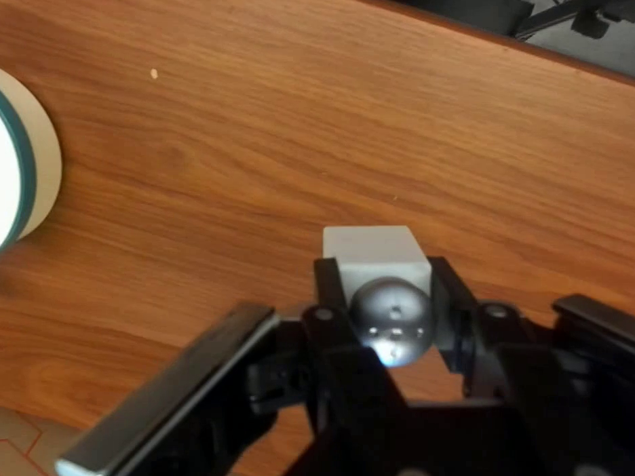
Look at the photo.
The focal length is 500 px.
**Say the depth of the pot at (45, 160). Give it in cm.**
Close to 28.6 cm.

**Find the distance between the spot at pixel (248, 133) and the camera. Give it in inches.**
Looks like 11.9 in.

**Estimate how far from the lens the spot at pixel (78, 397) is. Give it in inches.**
Around 14.0 in.

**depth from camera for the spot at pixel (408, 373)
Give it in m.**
Estimated at 0.348 m.

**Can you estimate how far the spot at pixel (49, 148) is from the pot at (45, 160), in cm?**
Just about 0.9 cm.

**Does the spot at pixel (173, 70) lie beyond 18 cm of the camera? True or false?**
true

